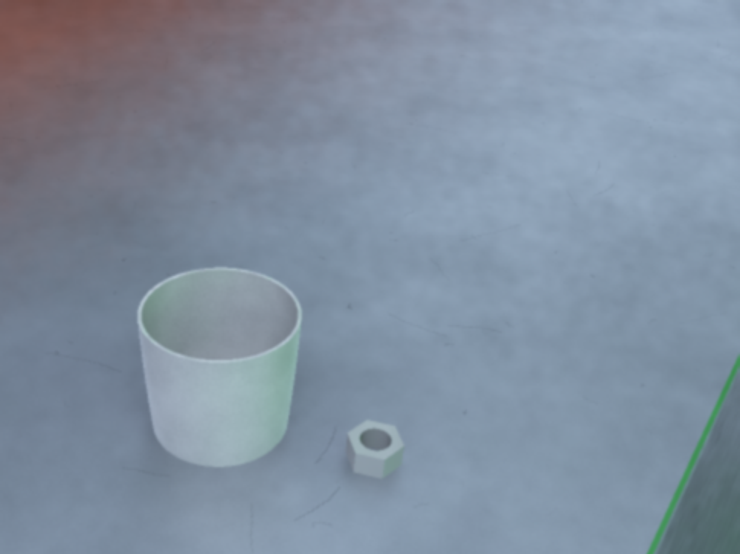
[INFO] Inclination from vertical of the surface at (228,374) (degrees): 2°
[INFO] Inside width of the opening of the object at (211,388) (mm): 57 mm
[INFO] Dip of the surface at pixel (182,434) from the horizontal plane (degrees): 85°
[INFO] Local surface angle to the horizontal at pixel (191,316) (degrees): 87°
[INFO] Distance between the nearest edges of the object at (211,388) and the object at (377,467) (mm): 25 mm
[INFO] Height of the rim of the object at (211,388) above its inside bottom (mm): 49 mm
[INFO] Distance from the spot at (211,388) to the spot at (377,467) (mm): 71 mm
